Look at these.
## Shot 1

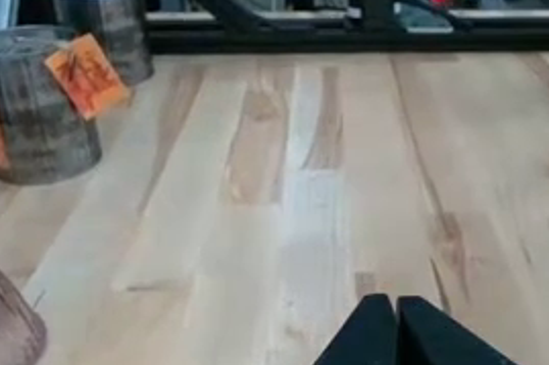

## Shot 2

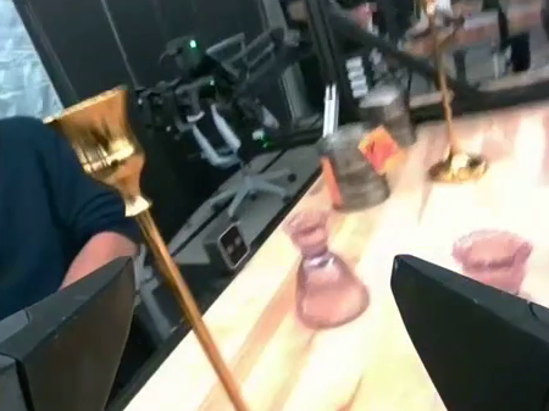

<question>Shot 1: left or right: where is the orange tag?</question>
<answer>left</answer>
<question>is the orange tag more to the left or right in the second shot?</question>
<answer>right</answer>
